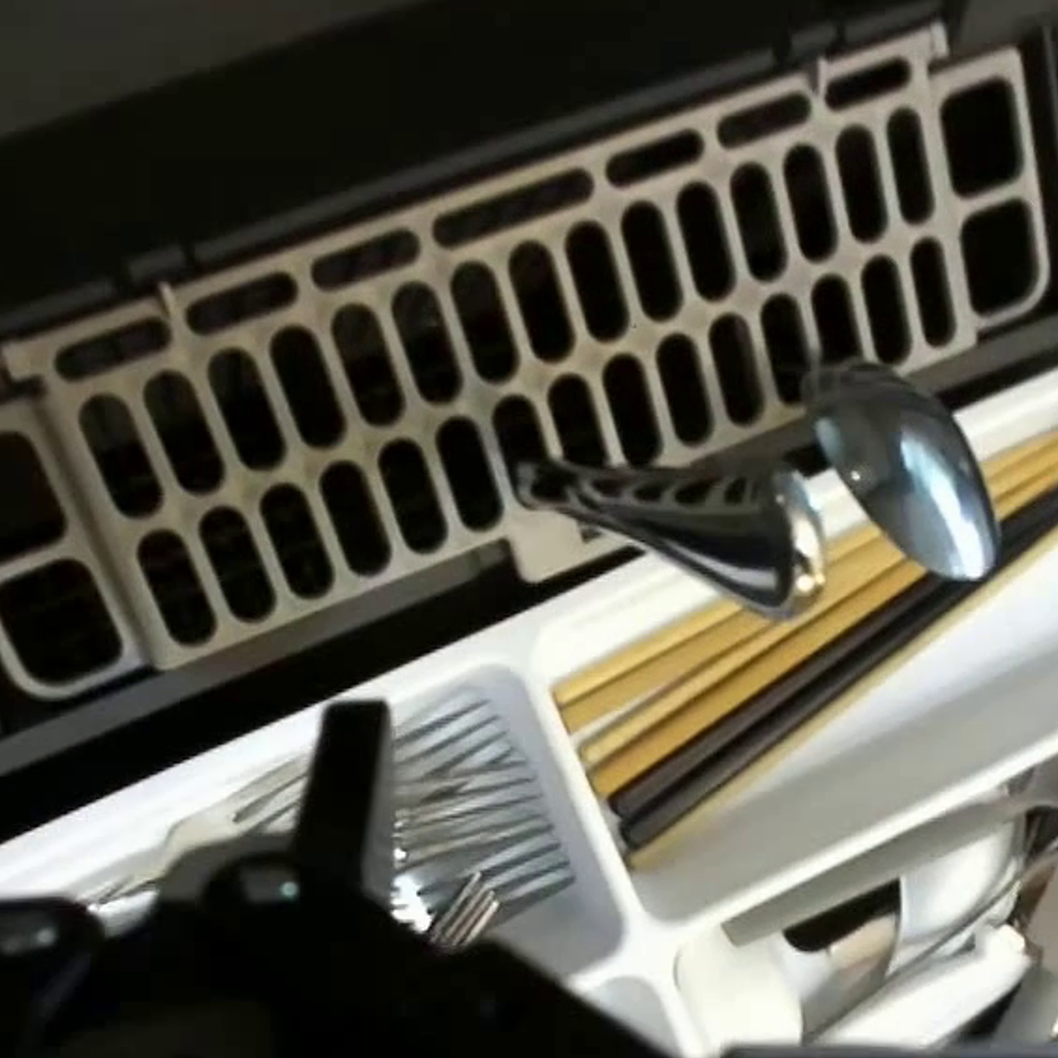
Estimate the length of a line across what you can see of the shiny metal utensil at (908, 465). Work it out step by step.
Real size ≈ 2.2 cm
Endpoints: (858, 501), (961, 428)
Size in the image = √((961 − 858)² + (501 − 428)²) = 126 px
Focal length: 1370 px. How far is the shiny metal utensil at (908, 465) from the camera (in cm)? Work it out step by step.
Distance = focal length × real size / size in the image = 1370 × 2.2 / 126 = 23.9 cm
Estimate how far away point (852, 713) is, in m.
0.438
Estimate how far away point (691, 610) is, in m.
0.422
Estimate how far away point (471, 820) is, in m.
0.401
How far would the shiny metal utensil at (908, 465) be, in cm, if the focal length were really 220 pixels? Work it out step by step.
Distance = focal length × real size / size in the image = 220 × 2.2 / 126 = 3.8 cm
